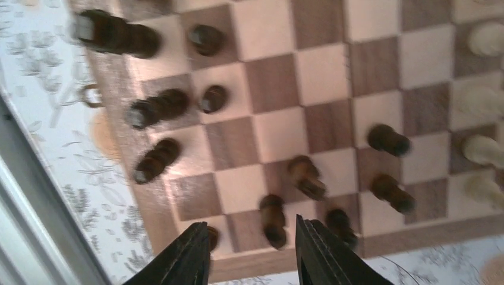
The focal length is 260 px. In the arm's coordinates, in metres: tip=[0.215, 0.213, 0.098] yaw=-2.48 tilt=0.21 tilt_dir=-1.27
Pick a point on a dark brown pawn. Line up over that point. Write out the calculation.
Dark brown pawn: at (271, 202)
Where the gripper would land: (251, 173)
Offset right in the picture ≈ 0.013 m
Offset up in the picture ≈ -0.018 m
Picture right, in the arm's axes = (cos(yaw), sin(yaw)) = (cos(-2.48), sin(-2.48)) = (-0.789, -0.614)
Picture up, in the arm's axes = (-sin(yaw), cos(yaw)) = (0.614, -0.789)
Move = offset right × picture right + offset up × picture up = 0.013 × (-0.789, -0.614) + (-0.018) × (0.614, -0.789) = (-0.021, 0.006) m
Target = tip + move = (0.215, 0.213) + (-0.021, 0.006) = (0.194, 0.219) m
Distance to move = √((-0.021)² + 0.006²) = 0.022 m
Lined up to begin with (within 0.02 m)? 0.022 ≥ 0.02, so no
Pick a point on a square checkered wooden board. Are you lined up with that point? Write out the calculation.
Square checkered wooden board: at (330, 66)
Where the gripper would land: (251, 173)
Offset right in the picture ≈ 0.046 m
Offset up in the picture ≈ 0.063 m
Picture right, in the arm's axes = (cos(yaw), sin(yaw)) = (cos(-2.48), sin(-2.48)) = (-0.789, -0.614)
Picture up, in the arm's axes = (-sin(yaw), cos(yaw)) = (0.614, -0.789)
Move = offset right × picture right + offset up × picture up = 0.046 × (-0.789, -0.614) + 0.063 × (0.614, -0.789) = (0.002, -0.078) m
Target = tip + move = (0.215, 0.213) + (0.002, -0.078) = (0.217, 0.135) m
Distance to move = √(0.002² + (-0.078)²) = 0.078 m
Lined up (within 0.02 m)? 0.078 ≥ 0.02, so no
